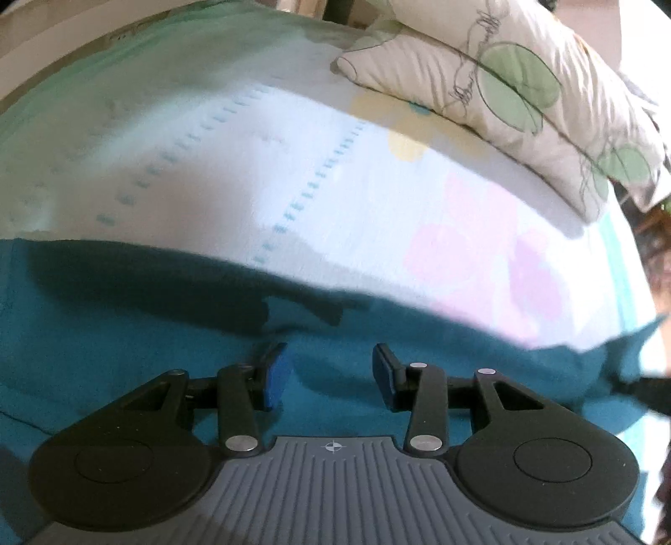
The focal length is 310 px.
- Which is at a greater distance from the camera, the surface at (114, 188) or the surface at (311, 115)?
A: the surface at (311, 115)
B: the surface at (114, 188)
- A
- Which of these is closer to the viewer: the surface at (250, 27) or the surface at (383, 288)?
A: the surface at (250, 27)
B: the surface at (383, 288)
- B
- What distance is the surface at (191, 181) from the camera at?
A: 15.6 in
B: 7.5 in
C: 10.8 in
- C
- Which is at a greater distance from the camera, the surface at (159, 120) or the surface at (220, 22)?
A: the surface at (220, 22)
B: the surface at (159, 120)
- A
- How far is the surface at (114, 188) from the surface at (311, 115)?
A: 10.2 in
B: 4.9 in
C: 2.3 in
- A
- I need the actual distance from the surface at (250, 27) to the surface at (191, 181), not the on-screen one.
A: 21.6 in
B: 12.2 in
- A
